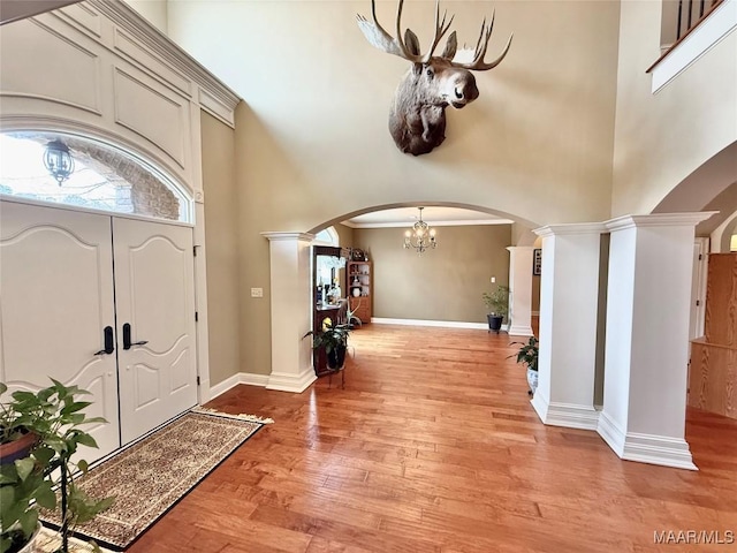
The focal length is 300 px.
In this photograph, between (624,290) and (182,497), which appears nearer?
(182,497)

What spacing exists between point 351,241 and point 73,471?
6902 mm

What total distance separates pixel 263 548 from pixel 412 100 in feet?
11.7

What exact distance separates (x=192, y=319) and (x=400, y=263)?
225 inches

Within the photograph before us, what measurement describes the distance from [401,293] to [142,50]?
22.0ft

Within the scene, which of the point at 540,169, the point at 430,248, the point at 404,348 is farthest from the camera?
the point at 430,248

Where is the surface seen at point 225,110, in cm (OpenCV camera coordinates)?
(-172, -200, 363)

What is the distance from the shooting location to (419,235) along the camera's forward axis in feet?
22.7

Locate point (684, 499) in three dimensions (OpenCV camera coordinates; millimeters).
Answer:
(2116, 1492, 2023)

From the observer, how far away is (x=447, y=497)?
6.72 ft

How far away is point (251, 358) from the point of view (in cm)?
394

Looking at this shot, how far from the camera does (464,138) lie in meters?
3.15

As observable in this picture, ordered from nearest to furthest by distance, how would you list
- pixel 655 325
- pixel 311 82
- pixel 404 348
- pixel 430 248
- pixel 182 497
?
1. pixel 182 497
2. pixel 655 325
3. pixel 311 82
4. pixel 404 348
5. pixel 430 248

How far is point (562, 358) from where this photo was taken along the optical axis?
9.69 feet

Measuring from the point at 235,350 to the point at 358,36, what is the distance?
13.2 feet

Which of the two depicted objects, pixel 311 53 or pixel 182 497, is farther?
pixel 311 53

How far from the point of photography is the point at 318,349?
4.22m

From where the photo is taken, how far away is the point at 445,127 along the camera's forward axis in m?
3.10

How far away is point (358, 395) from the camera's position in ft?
11.9

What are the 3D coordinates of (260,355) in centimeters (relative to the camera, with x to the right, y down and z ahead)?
(-140, 102, 392)

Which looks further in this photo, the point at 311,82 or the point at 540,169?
the point at 311,82

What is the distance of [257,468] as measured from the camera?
233 cm

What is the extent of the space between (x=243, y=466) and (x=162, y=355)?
1361mm
